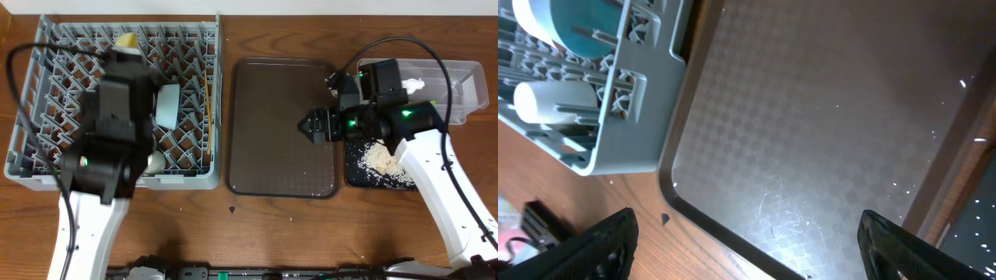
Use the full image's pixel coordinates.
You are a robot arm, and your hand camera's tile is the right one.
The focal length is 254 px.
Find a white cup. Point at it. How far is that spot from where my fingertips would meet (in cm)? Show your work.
Where the fingertips would meet: pixel (744, 231), depth ≈ 9.5 cm
White cup: pixel (552, 101), depth ≈ 35.6 cm
Ahead = object depth - fingertip depth = 35.6 - 9.5 = 26.1 cm
Right of the fingertips ≈ -27.4 cm
Down from the fingertips ≈ -8.8 cm
Straight-line distance = √(ahead² + right² + down²) = √(26.1² + (-27.4)² + (-8.8)²) = 38.9 cm
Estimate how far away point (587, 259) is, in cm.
7.7
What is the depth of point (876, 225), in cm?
8.8
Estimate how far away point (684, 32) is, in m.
0.330
